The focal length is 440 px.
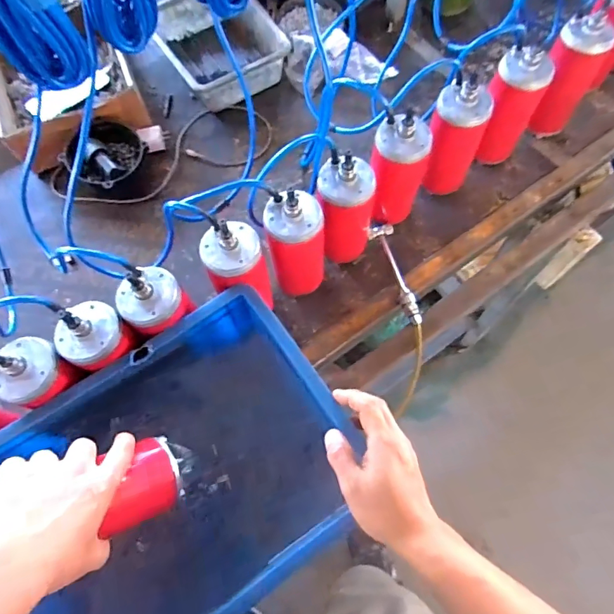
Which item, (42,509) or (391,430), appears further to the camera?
(391,430)

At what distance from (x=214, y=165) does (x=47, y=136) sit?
285mm

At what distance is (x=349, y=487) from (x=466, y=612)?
0.13 meters

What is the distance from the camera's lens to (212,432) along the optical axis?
57.6cm

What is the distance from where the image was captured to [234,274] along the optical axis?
1.733ft

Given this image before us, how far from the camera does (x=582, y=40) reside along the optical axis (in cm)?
65.0

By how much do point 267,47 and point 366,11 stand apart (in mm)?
335

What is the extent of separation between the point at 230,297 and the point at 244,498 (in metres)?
0.26

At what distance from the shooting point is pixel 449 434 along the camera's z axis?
4.679 ft

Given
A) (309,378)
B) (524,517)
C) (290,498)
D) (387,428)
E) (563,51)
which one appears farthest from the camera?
(524,517)

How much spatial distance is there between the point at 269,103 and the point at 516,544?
4.727 ft

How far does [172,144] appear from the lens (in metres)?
0.80

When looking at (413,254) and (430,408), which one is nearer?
(413,254)

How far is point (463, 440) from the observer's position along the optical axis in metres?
1.44

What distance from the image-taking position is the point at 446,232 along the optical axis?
722 millimetres

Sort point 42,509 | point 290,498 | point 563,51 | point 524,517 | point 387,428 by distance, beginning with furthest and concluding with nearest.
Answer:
point 524,517 → point 563,51 → point 290,498 → point 387,428 → point 42,509

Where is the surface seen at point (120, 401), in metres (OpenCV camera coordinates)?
(-0.228, 0.116, 0.541)

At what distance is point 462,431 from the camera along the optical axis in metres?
1.45

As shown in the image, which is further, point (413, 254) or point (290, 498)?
point (413, 254)

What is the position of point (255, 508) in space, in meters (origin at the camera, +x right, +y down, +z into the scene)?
(-0.065, 0.255, 0.560)

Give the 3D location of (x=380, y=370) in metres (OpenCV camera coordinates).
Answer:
(0.109, 0.093, 0.652)

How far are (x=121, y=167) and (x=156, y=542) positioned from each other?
566 millimetres

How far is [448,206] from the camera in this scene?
0.73 meters
